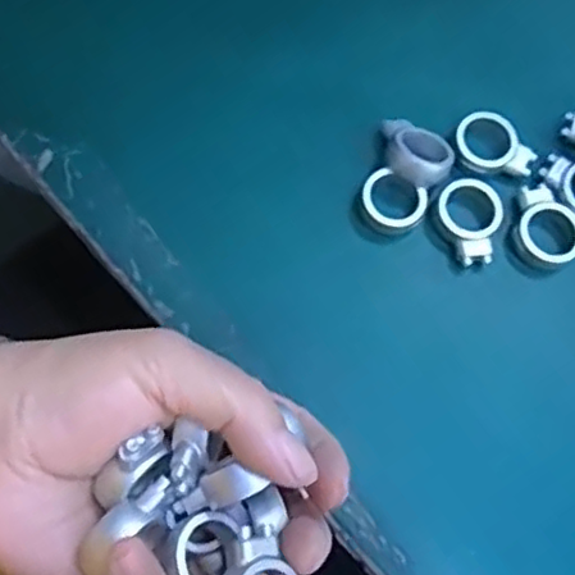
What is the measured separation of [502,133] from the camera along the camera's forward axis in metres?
0.321

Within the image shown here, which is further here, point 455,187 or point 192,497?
point 455,187

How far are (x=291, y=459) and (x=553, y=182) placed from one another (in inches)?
6.67

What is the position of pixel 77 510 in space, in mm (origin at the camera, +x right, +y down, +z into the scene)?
(-62, 65, 234)

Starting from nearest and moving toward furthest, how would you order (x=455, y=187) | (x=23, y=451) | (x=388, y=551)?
(x=23, y=451) < (x=388, y=551) < (x=455, y=187)

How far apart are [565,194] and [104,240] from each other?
18.5 centimetres

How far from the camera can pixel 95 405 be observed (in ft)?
0.720

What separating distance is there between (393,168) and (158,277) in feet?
0.337

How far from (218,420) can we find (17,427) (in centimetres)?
5.6

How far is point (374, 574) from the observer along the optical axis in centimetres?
28.3

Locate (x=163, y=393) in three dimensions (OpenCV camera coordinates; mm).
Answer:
(-35, 29, 222)

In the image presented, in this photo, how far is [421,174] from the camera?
310 mm

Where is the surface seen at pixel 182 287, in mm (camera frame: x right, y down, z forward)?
(-41, 0, 301)

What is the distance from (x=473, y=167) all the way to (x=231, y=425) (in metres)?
0.157

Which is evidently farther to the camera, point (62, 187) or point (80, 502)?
point (62, 187)

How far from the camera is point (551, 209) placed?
0.313 meters

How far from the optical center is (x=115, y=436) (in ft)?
0.739

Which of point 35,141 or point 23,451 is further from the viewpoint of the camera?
point 35,141

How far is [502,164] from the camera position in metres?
0.318

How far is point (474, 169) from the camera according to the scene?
1.037 ft

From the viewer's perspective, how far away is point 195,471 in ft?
0.777

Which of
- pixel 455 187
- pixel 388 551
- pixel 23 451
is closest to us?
pixel 23 451

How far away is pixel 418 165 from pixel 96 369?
0.503 ft
